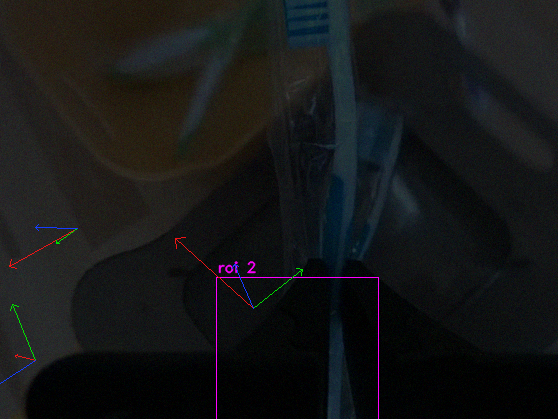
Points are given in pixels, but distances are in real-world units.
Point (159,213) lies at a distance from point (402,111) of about 6.5 inches.
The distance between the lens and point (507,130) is 8.6 inches.
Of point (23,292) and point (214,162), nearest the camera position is point (214,162).
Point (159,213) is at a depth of 9.7 inches.
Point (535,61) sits 8.7 inches from the camera.
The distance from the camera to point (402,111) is 8.8 inches.
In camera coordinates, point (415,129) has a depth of 8.9 inches.
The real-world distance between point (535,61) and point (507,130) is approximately 1.9 inches.
